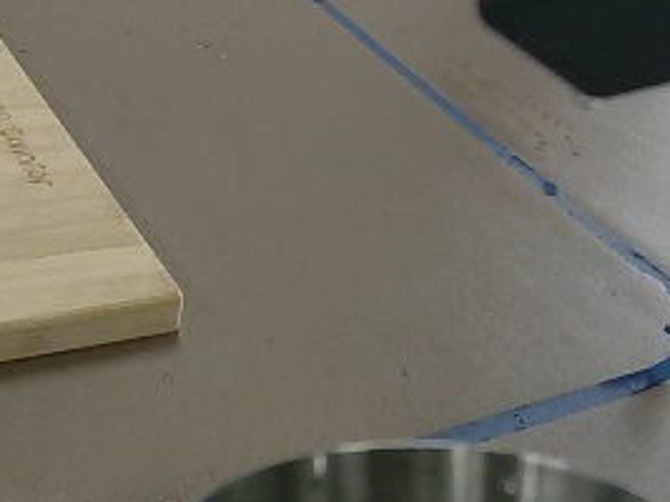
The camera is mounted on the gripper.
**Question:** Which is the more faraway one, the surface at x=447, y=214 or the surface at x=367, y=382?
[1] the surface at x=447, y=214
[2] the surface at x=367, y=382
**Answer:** [1] the surface at x=447, y=214

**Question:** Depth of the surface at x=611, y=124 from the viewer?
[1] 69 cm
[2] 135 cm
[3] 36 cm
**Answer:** [1] 69 cm

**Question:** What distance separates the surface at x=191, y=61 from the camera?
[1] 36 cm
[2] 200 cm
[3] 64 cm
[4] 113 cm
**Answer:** [3] 64 cm

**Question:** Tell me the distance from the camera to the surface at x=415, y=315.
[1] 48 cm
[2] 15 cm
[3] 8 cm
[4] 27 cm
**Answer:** [1] 48 cm

